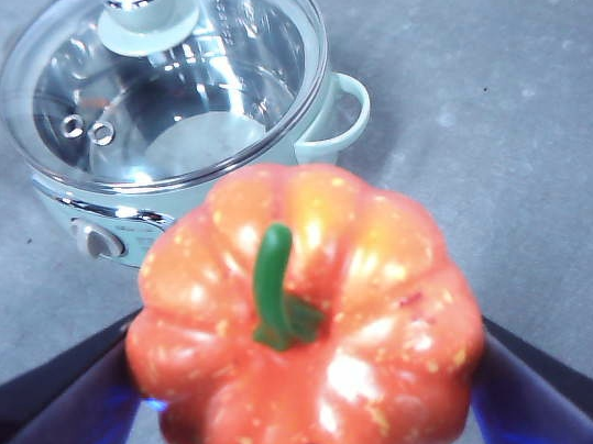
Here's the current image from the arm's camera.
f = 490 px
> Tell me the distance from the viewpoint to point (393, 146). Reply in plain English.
The distance from the camera to point (393, 146) comes out to 18.9 inches.
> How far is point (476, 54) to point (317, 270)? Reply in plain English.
As the crow flies, point (476, 54) to point (317, 270) is 20.0 inches.
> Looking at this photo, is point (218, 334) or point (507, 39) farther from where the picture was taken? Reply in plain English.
Checking point (218, 334) against point (507, 39), the farther from the camera turns out to be point (507, 39).
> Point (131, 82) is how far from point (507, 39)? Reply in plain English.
Measured in 3D, the distance from point (507, 39) to point (131, 82) is 15.6 inches.
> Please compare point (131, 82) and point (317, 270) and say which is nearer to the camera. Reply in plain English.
Of point (131, 82) and point (317, 270), the one in front from the camera's view is point (317, 270).
